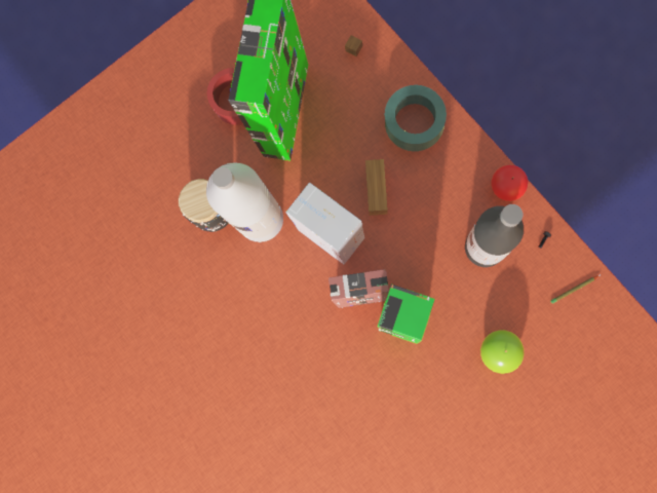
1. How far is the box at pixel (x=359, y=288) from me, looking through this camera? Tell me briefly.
Looks like 1.15 meters.
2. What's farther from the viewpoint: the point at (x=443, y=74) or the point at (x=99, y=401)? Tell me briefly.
The point at (x=443, y=74) is more distant.
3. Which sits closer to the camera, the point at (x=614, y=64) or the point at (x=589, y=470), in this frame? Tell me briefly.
The point at (x=589, y=470) is the nearer one.
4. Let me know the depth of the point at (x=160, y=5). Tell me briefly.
The camera is 2.14 meters from the point at (x=160, y=5).
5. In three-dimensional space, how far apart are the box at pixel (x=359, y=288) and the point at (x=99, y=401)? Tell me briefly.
I'd say 0.55 meters.
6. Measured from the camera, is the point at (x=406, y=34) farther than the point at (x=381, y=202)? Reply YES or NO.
YES.
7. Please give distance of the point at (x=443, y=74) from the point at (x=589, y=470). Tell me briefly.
My estimate is 1.21 meters.
